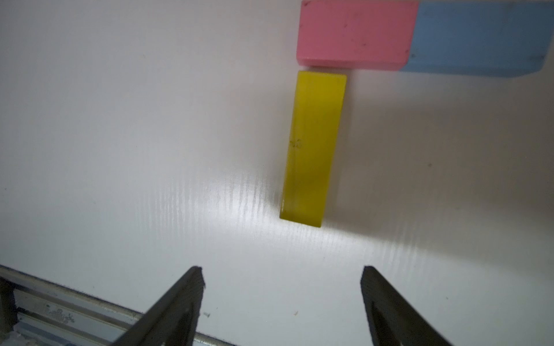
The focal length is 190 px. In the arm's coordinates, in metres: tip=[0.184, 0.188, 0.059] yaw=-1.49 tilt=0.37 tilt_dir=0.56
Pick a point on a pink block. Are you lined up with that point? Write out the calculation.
Pink block: pixel (355, 35)
Spot straight below the gripper: (292, 233)
Error right in the image ≈ 0.036 m
Error up in the image ≈ 0.119 m
Image right, in the arm's axes = (cos(yaw), sin(yaw)) = (cos(-1.49), sin(-1.49)) = (0.081, -0.997)
Image up, in the arm's axes = (-sin(yaw), cos(yaw)) = (0.997, 0.081)
Move = error right × image right + error up × image up = 0.036 × (0.081, -0.997) + 0.119 × (0.997, 0.081) = (0.122, -0.026) m
New position = tip + move = (0.184, 0.188) + (0.122, -0.026) = (0.306, 0.162) m
Length of the move = √(0.122² + (-0.026)²) = 0.125 m
Lined up (within 0.02 m)? 0.125 ≥ 0.02, so no
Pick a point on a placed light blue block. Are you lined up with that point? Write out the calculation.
Placed light blue block: pixel (479, 39)
Spot straight below the gripper: (292, 233)
Error right in the image ≈ 0.097 m
Error up in the image ≈ 0.113 m
Image right, in the arm's axes = (cos(yaw), sin(yaw)) = (cos(-1.49), sin(-1.49)) = (0.081, -0.997)
Image up, in the arm's axes = (-sin(yaw), cos(yaw)) = (0.997, 0.081)
Move = error right × image right + error up × image up = 0.097 × (0.081, -0.997) + 0.113 × (0.997, 0.081) = (0.121, -0.088) m
New position = tip + move = (0.184, 0.188) + (0.121, -0.088) = (0.305, 0.100) m
Length of the move = √(0.121² + (-0.088)²) = 0.150 m
Lined up (within 0.02 m)? 0.150 ≥ 0.02, so no
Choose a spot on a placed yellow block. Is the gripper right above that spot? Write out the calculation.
Placed yellow block: pixel (313, 146)
Spot straight below the gripper: (292, 233)
Error right in the image ≈ 0.015 m
Error up in the image ≈ 0.061 m
Image right, in the arm's axes = (cos(yaw), sin(yaw)) = (cos(-1.49), sin(-1.49)) = (0.081, -0.997)
Image up, in the arm's axes = (-sin(yaw), cos(yaw)) = (0.997, 0.081)
Move = error right × image right + error up × image up = 0.015 × (0.081, -0.997) + 0.061 × (0.997, 0.081) = (0.062, -0.010) m
New position = tip + move = (0.184, 0.188) + (0.062, -0.010) = (0.246, 0.178) m
Length of the move = √(0.062² + (-0.010)²) = 0.063 m
Lined up (within 0.02 m)? 0.063 ≥ 0.02, so no
